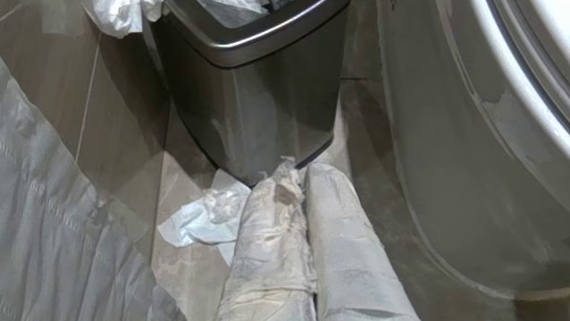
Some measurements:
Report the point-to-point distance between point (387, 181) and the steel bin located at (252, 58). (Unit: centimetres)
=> 31.2
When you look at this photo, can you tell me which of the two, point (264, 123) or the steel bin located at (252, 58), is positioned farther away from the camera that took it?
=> point (264, 123)
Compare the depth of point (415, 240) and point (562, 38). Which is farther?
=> point (415, 240)
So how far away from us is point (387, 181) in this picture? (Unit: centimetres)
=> 81.9
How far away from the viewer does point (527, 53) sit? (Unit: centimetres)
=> 37.9
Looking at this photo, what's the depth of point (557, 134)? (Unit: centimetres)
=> 36.5
